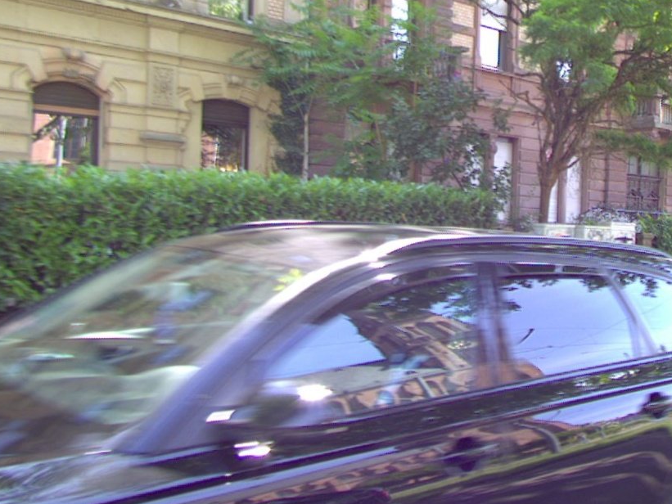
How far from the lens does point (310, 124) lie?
17518 mm

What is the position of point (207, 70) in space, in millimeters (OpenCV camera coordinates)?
(-2466, -3416, 16303)

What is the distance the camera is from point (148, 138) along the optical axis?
51.1ft

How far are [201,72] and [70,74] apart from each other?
8.03 feet

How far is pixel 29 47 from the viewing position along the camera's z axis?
47.7 feet

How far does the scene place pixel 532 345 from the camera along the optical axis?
15.0ft

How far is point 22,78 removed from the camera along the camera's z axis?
1452 centimetres

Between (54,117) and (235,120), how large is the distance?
11.9 ft

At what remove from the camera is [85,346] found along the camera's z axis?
128 inches

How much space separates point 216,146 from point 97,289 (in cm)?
1573

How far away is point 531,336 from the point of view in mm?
4568

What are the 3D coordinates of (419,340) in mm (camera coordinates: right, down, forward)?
(442, 440, 4189)

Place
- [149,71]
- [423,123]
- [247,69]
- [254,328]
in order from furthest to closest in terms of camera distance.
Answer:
[247,69], [149,71], [423,123], [254,328]

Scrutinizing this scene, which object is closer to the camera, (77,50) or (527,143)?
(77,50)

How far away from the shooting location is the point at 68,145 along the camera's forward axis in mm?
19145

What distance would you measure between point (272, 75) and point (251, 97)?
2.12 feet

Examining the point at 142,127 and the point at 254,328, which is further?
the point at 142,127

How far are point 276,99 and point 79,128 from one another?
5.01m

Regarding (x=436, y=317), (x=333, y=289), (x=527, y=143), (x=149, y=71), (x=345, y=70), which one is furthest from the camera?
(x=527, y=143)

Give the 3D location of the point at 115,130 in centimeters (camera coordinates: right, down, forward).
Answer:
(-396, -213, 1537)

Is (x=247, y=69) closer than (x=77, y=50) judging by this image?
No

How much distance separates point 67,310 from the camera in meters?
2.92

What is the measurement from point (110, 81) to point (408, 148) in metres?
5.88
